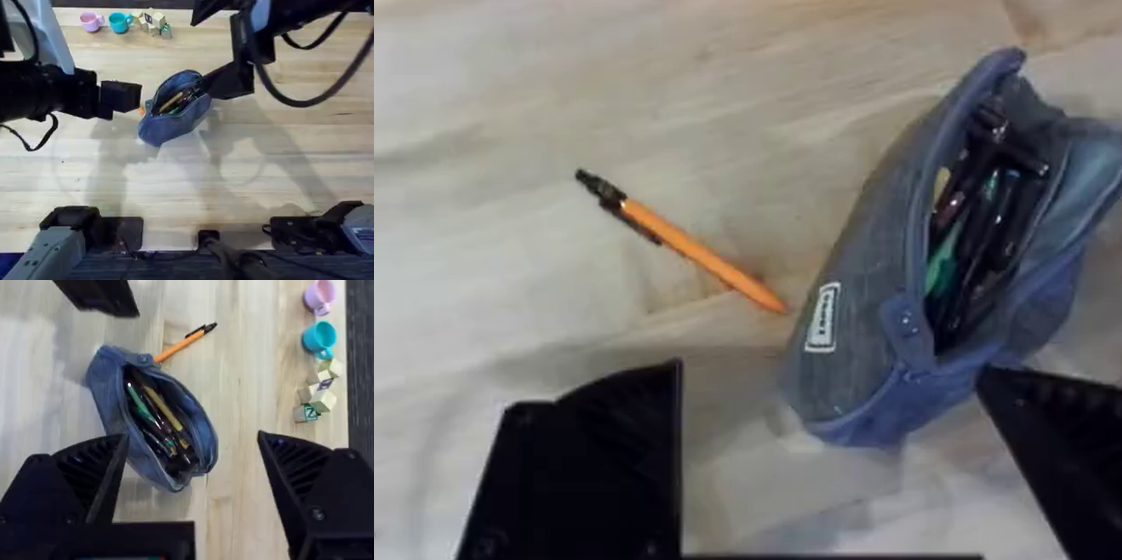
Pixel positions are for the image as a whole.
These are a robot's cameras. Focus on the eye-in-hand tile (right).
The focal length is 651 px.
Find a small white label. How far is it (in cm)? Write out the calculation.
Pixel: (823, 317)
Edges: (819, 350), (825, 284)
Span in pixels = sqrt((825 - 819)^2 + (350 - 284)^2) = 66 px
Real span: about 3.7 cm
Depth = focal length * real span / span in pixels = 651 * 3.7 / 66 = 36.5 cm
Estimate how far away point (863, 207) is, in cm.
36.7
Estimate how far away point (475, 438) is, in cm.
36.4
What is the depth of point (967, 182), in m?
0.364
